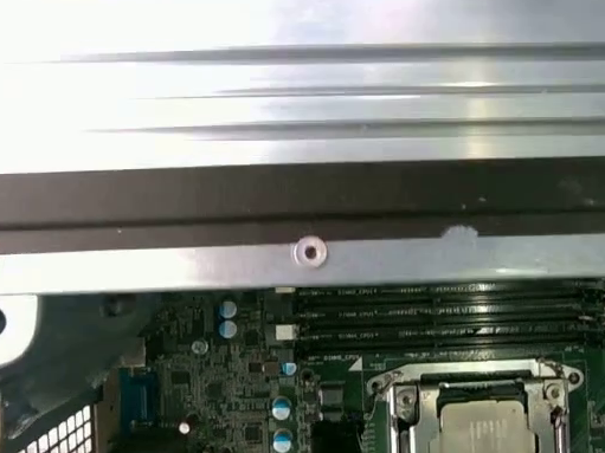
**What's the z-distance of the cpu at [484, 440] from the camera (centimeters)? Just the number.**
20.7

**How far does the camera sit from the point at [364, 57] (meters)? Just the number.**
0.247

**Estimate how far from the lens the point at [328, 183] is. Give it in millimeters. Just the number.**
71

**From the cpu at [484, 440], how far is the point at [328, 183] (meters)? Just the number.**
0.189

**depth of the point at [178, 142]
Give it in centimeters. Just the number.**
24.3

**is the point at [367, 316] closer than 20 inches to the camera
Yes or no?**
yes

